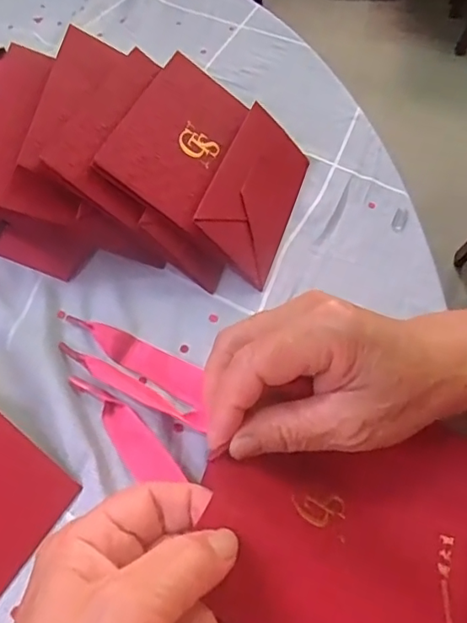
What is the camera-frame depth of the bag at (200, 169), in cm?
39.3
